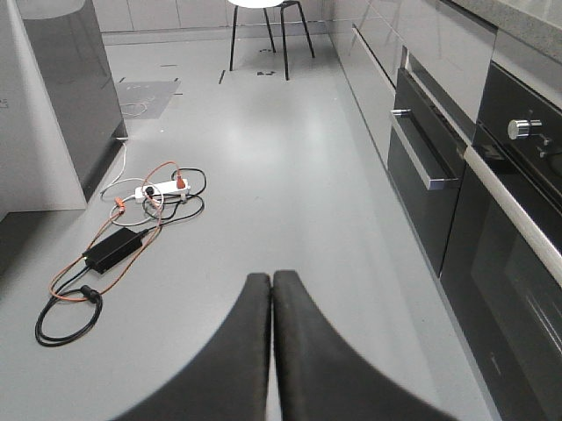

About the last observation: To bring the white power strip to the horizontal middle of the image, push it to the right.
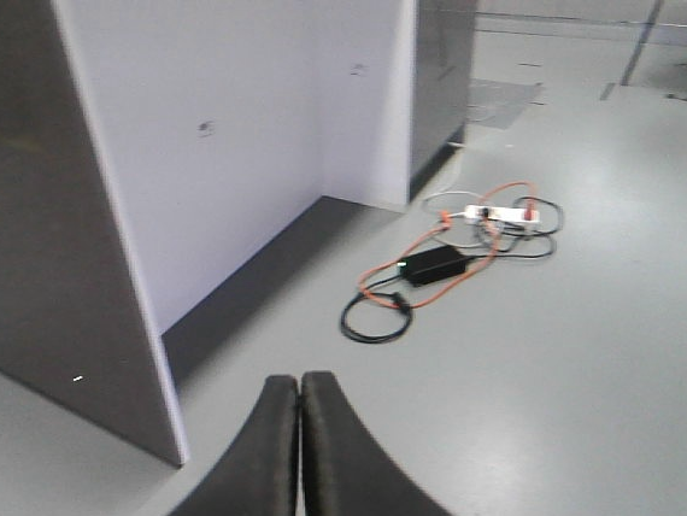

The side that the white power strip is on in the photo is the right.
